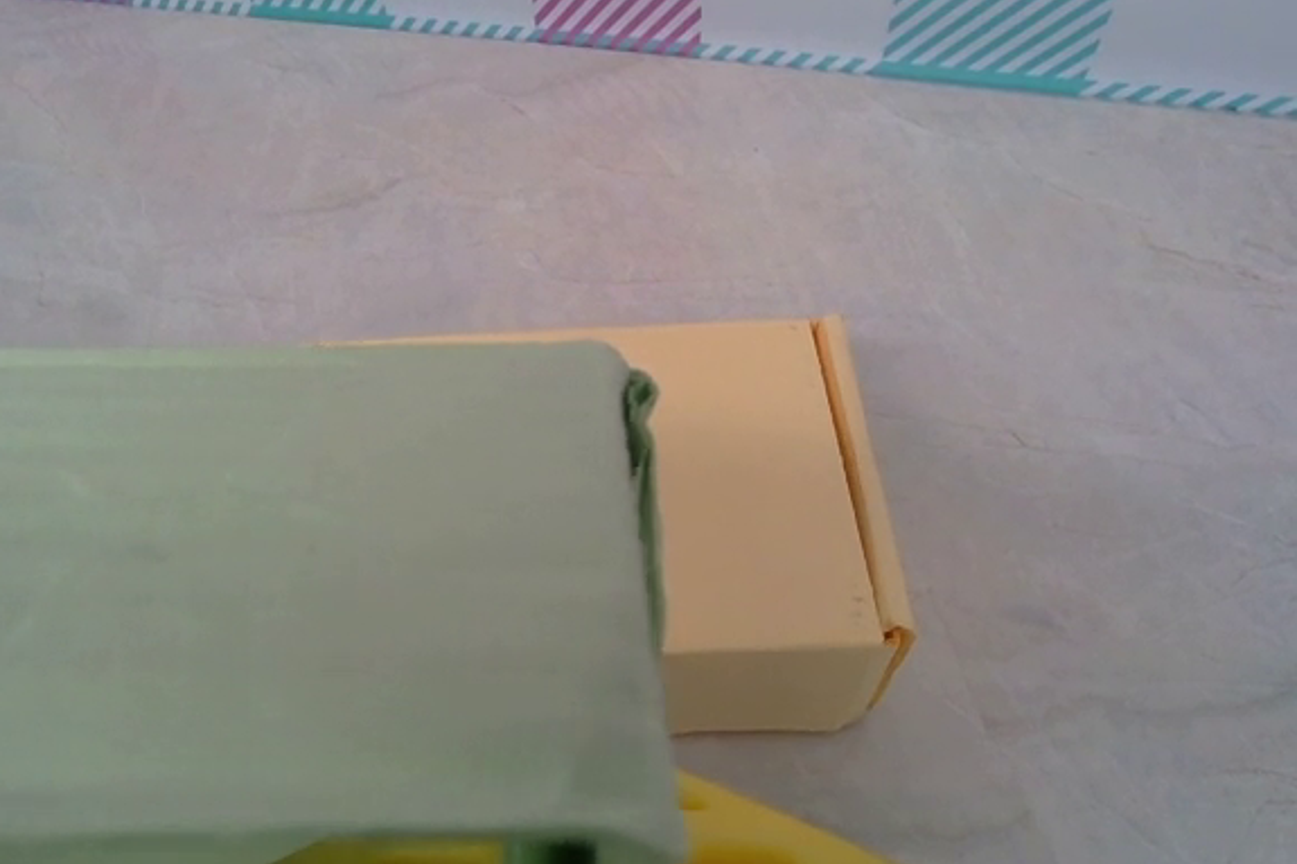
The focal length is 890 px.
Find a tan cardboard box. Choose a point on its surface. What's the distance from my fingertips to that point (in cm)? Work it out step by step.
Where the fingertips would meet: at (578, 804), depth ≈ 9.3 cm
Tan cardboard box: at (788, 637), depth ≈ 18.8 cm
Ahead = object depth − fingertip depth = 18.8 − 9.3 = 9.5 cm
Right of the fingertips ≈ 4.6 cm
Down from the fingertips ≈ 0.0 cm
Distance = √(ahead² + right² + down²) = √(9.5² + 4.6² + 0.0²) = 10.6 cm
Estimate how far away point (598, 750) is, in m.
0.057
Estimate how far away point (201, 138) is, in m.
0.406
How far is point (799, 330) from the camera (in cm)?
24.4
